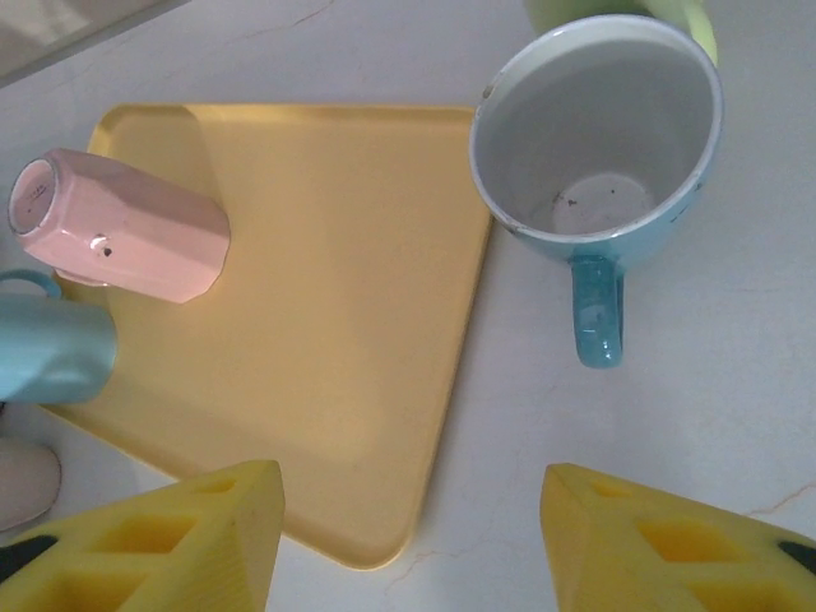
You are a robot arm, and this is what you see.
Q1. Say whether the teal-handled mug seen at <596, 130> appears up or down from the handle seen at <596, 274> in the image.
A1. Up.

Q2. Seen in this image, does the gripper lie left or right of the handle seen at <596, 274>?
A2. Left.

Q3. On screen, is the tray seen at <313, 362> positioned down or up compared with the teal-handled mug seen at <596, 130>?
A3. Down.

